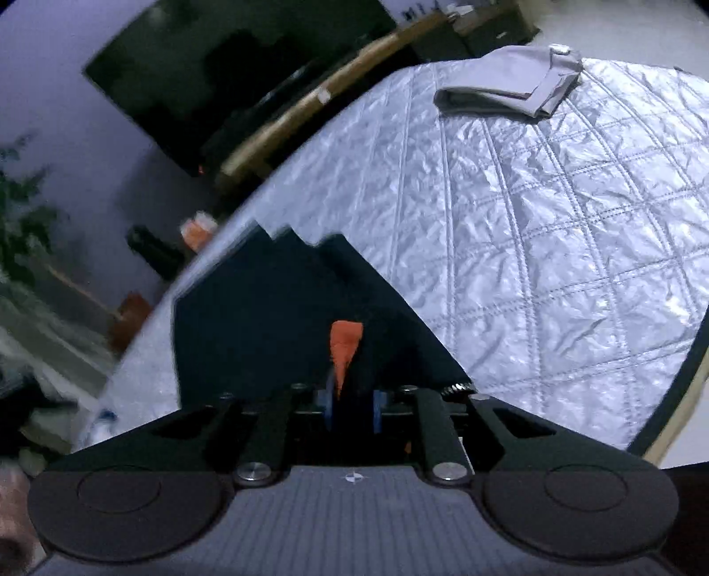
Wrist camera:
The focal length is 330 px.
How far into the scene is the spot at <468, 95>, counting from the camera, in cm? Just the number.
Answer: 31.8
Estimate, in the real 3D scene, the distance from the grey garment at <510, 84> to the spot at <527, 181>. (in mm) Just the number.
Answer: 147
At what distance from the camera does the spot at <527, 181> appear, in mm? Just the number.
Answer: 226
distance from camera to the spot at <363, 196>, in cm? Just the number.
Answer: 35.2
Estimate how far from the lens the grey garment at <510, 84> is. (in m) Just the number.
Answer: 0.271
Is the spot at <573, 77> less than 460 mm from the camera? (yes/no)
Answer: Yes.
